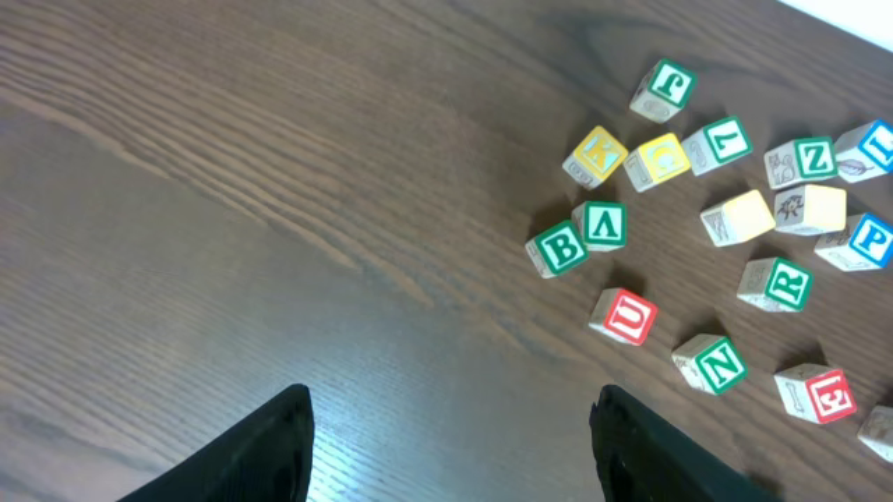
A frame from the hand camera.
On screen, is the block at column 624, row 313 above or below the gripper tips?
above
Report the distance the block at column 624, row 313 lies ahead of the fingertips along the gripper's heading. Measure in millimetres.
188 mm
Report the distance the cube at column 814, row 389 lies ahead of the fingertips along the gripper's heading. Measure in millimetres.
164 mm
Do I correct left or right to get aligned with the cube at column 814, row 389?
right
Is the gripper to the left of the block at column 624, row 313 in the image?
yes
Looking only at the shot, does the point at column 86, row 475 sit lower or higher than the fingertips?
lower
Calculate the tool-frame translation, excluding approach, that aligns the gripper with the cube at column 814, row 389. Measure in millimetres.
right by 250 mm, down by 148 mm
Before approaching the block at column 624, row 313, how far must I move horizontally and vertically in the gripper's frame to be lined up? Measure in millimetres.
right by 119 mm, down by 101 mm
